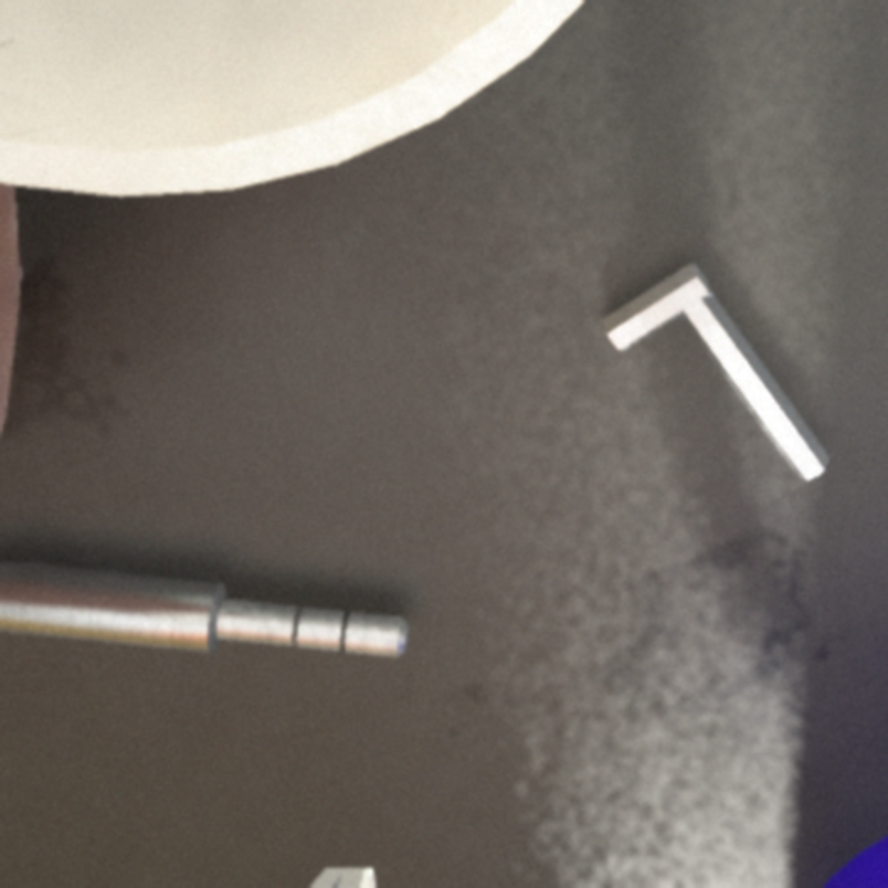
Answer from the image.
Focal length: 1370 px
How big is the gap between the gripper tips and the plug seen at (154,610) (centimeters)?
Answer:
The plug seen at (154,610) is 12.7 cm away.
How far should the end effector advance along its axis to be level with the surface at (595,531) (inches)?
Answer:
3.6 in more.
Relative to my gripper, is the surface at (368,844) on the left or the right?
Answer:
Left, no doubt.
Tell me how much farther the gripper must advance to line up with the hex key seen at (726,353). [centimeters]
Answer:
I'd say 8.6 cm.
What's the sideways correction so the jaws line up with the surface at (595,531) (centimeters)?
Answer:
Estimate: 2.7 cm left.
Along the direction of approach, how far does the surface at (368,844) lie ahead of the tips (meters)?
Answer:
0.088 m ahead.
